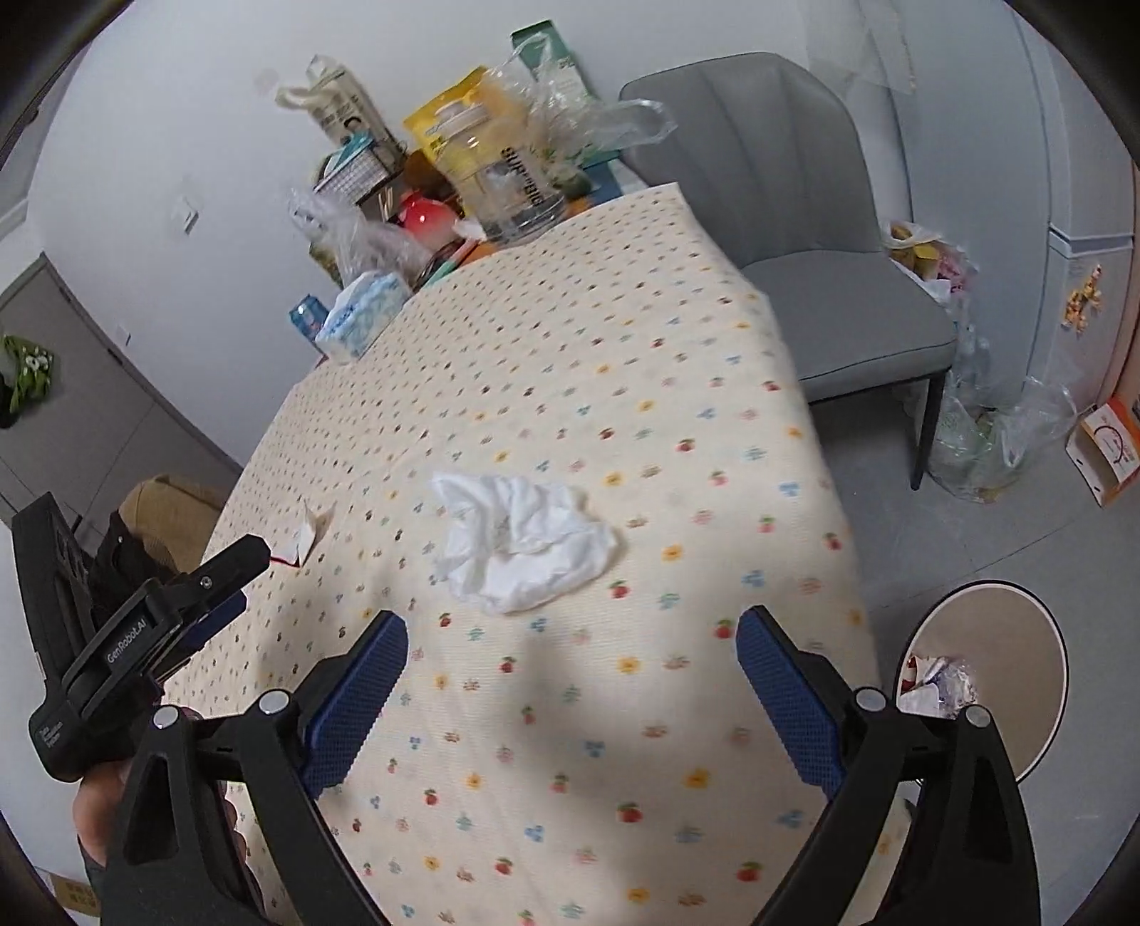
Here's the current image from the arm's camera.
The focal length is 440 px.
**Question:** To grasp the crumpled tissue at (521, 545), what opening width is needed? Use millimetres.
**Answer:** 57

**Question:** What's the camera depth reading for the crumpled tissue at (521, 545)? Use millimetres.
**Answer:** 182

